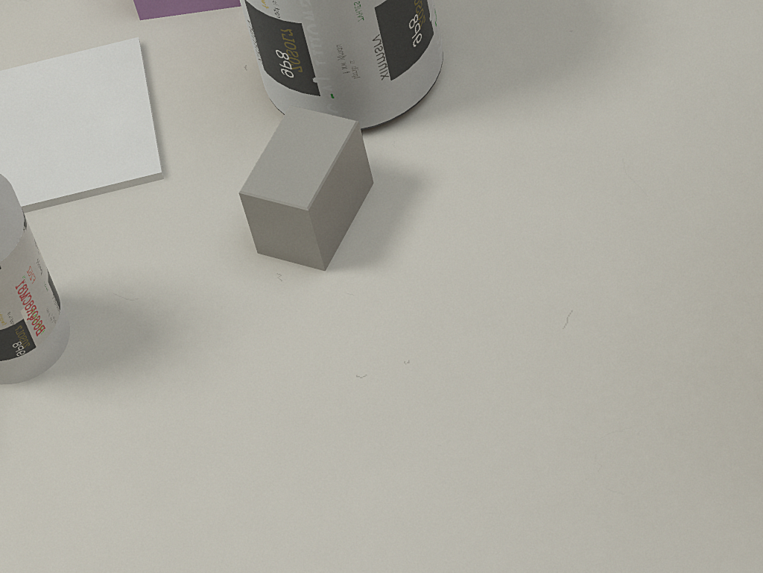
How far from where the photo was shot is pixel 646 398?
0.903 meters

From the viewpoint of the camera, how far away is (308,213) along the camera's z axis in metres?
0.933

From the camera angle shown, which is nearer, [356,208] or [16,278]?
[16,278]

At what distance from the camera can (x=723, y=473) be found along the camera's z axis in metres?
0.878

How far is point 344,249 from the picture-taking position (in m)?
0.966

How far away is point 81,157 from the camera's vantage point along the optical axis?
1.011m

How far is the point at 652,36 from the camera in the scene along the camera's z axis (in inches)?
39.70

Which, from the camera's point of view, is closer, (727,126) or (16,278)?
(16,278)

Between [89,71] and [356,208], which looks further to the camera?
[89,71]

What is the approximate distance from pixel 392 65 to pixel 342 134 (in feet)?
0.138

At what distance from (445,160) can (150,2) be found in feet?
0.505

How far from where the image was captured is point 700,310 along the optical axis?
92.3 centimetres

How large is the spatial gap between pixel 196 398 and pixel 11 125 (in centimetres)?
16.4

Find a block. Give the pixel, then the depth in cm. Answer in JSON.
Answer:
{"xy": [307, 187], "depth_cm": 93.8}

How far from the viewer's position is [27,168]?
3.319 ft

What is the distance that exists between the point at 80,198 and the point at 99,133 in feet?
0.101

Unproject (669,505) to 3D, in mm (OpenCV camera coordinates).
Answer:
(100, 76, 874)

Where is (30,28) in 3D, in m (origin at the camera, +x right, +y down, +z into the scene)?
(-0.148, -0.109, 1.066)
